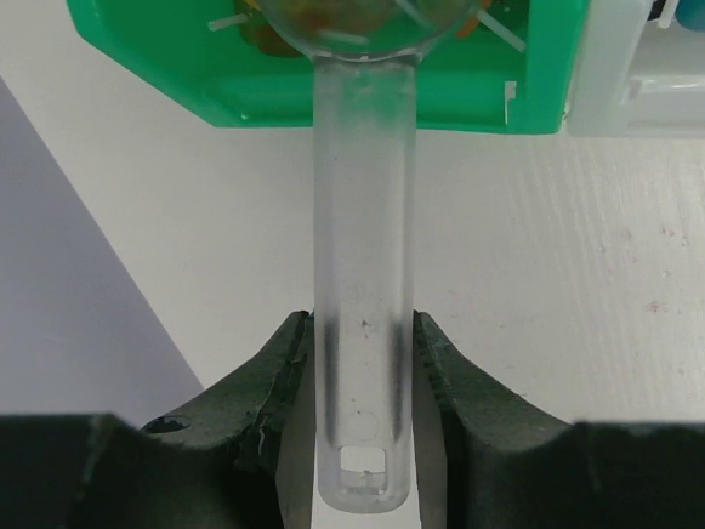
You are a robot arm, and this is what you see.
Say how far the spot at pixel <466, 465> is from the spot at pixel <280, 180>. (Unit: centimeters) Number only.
20.0
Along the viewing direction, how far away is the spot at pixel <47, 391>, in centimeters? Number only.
30.8
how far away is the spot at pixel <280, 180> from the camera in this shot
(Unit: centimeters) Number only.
23.8
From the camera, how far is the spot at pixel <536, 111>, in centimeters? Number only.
13.9
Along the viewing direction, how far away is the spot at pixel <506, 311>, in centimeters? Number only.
22.9
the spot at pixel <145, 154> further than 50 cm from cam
Nope
